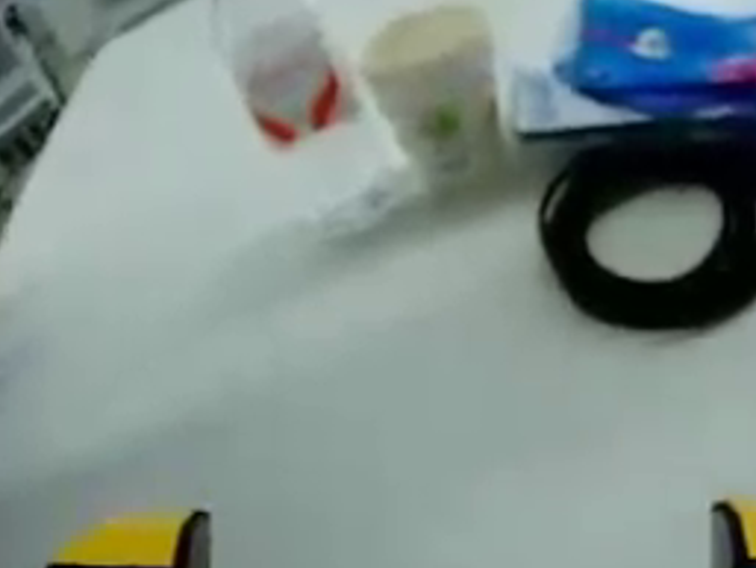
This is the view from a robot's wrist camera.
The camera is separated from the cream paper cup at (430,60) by 28.3 centimeters.
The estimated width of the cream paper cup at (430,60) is 6.0 centimeters.
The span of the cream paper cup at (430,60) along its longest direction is 9.7 centimeters.
